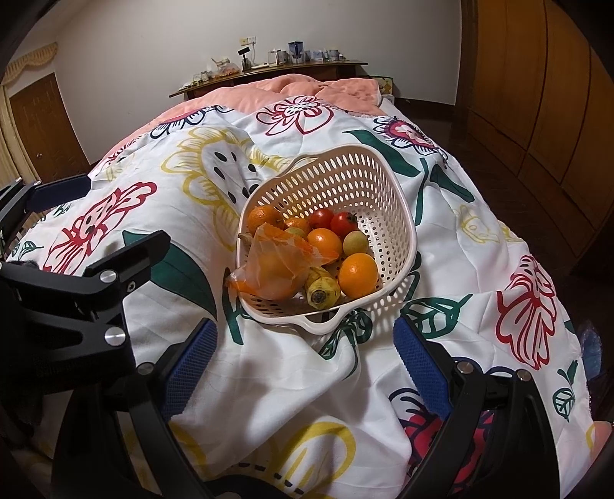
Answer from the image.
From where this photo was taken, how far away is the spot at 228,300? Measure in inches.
Somewhere near 7.7 in.
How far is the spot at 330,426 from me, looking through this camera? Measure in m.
Roughly 0.107 m.
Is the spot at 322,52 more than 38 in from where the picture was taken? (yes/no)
yes
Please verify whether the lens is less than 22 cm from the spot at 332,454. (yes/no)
yes
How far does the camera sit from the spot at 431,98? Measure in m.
It's about 2.259 m away.
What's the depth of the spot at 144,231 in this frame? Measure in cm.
I'd say 15.6 cm.
